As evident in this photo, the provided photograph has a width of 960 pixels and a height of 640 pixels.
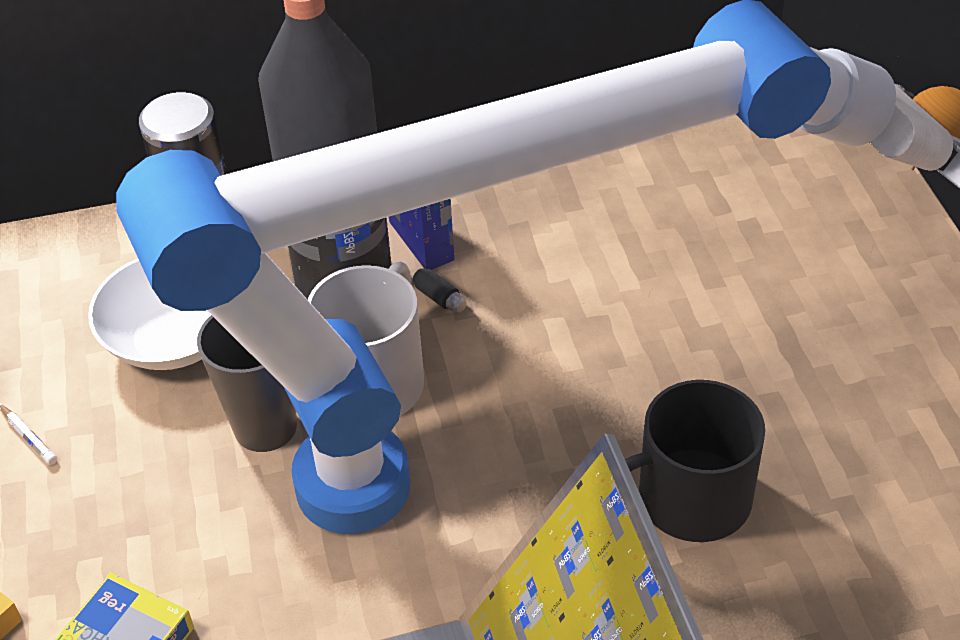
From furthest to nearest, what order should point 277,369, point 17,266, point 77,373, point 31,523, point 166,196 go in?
point 17,266 → point 77,373 → point 31,523 → point 277,369 → point 166,196

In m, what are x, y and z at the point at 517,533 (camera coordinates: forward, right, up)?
(1.129, 0.029, -0.165)

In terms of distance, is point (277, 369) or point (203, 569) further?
point (203, 569)

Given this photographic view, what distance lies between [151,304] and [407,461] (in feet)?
1.00

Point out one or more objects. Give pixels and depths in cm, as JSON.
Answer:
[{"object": "plug", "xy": [439, 290], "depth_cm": 128.1}, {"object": "mug", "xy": [700, 442], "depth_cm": 116.5}]

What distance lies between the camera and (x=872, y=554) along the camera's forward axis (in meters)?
1.11

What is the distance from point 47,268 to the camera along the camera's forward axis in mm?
1342

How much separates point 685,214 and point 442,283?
0.25m

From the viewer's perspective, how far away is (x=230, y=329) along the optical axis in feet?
3.15

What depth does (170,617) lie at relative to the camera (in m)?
1.06

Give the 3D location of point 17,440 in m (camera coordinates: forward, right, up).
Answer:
(1.207, -0.381, -0.099)

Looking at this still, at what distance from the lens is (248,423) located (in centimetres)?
115.7

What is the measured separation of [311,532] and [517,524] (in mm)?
160

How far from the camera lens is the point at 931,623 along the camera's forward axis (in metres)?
1.06

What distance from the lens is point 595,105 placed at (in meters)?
0.97

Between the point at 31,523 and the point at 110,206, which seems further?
the point at 110,206

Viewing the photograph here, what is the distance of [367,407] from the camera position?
1.04 m

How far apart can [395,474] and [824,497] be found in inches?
13.18
